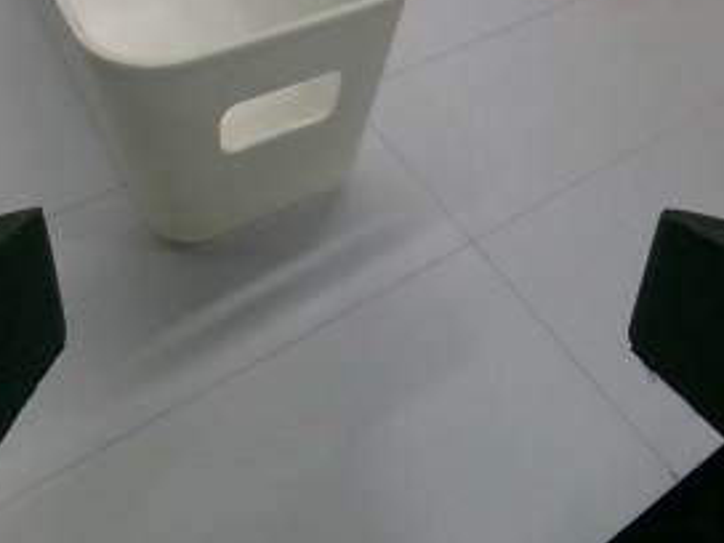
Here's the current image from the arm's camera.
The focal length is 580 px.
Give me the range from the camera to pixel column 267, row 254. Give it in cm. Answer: 21.9 cm.
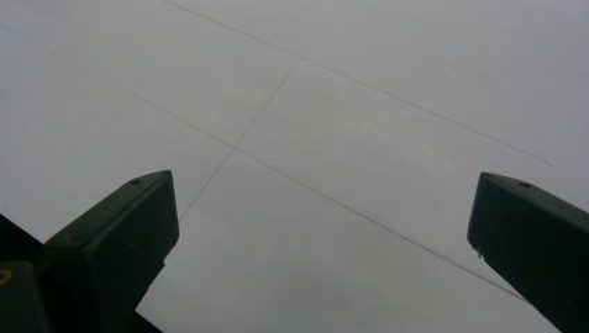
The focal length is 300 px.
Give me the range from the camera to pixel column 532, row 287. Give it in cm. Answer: 7.1 cm.
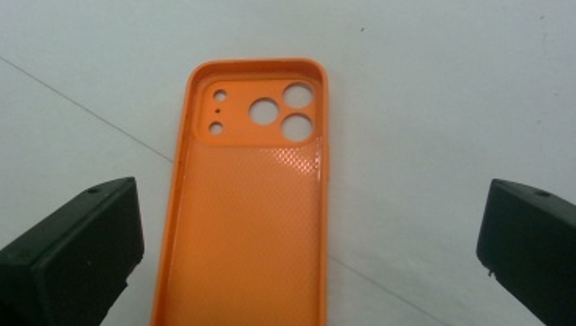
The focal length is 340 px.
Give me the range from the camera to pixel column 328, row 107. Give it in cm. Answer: 18.7 cm.
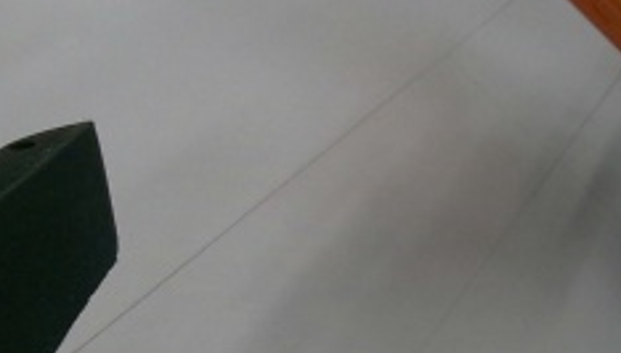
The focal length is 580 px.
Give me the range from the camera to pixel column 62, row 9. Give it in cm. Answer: 26.7 cm.
